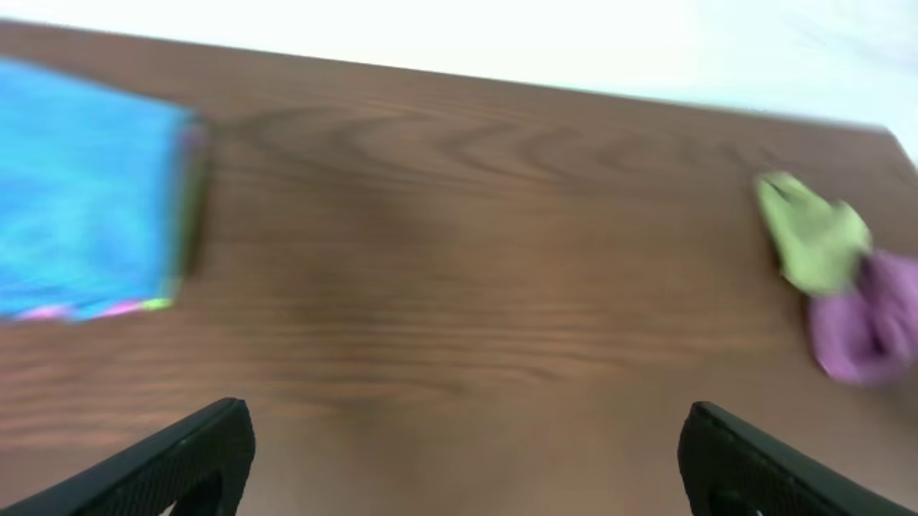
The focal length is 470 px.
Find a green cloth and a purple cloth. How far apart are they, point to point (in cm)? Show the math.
Green cloth: at (821, 234), depth ~ 59.1 cm
Purple cloth: at (862, 320), depth ~ 55.9 cm
Offset in the image plane ~ 10.9 cm
Depth offset = 59.1 - 55.9 = 3.2 cm
Total distance = sqrt(offset in the image plane**2 + depth offset**2) = sqrt(10.9**2 + 3.2**2) = 11.4 cm
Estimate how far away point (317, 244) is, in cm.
40.2
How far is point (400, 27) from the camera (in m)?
0.49
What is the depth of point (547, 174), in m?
0.52
